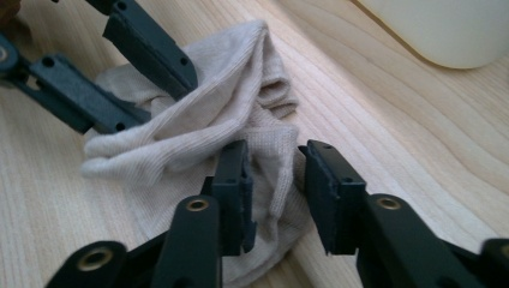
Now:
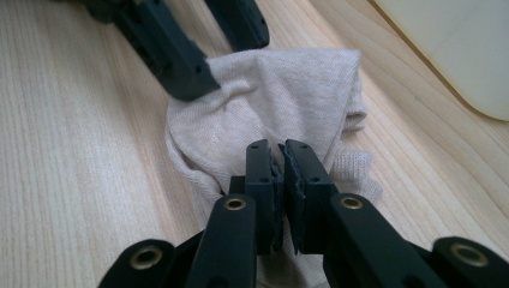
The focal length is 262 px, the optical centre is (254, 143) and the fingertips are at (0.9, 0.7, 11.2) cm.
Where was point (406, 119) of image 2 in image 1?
[357, 84]
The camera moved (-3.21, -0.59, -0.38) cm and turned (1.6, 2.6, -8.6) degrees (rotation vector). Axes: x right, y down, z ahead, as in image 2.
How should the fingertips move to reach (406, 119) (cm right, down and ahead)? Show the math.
Match in image 1: (357, 84)
Lens distortion: small
Corrected for the turn = (357, 84) rotated by (-1.6, -2.6, 8.6) degrees = (350, 107)
Disparity in x = 350 − 406 = -56 px
Pixels from centre = 350 − 254 = 96 px
Depth = (focal length × move right − pixels from centre × move ahead) ÷ disparity = (262 × (-3.21) − 96 × (-0.38)) ÷ (-56) = (-841.02 − (-36.48)) ÷ (-56) = -804.54 ÷ (-56) = 14.4 cm
Right of the camera = (x − centre x) × depth ÷ focal length = (406 − 254) × 14.4 ÷ 262 = 8.4 cm
Down from the camera = (y − centre y) × depth ÷ focal length = (119 − 143) × 14.4 ÷ 262 = -1.3 cm
Offset = (right, down, depth) − fingertips = (8.4, -1.3, 14.4) − (0.9, 0.7, 11.2) = (7.5, -2.0, 3.2) cm
Between the fingers? no
